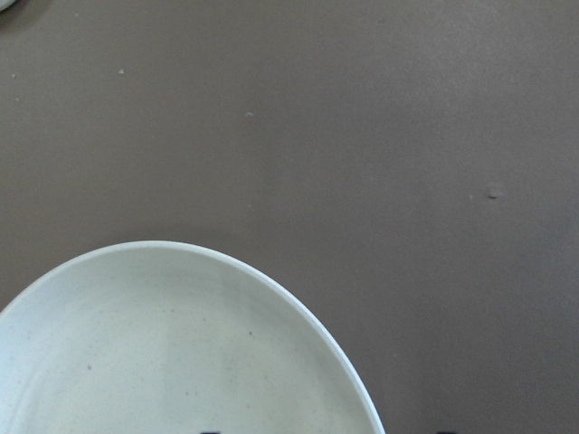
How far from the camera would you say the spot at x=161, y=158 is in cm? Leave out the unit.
22.1
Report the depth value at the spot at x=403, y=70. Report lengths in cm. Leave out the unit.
19.7
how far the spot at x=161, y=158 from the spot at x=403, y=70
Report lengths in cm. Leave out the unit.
13.0
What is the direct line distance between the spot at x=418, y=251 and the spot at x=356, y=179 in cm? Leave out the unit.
4.2
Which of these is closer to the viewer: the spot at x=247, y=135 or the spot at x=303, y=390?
spot at x=303, y=390
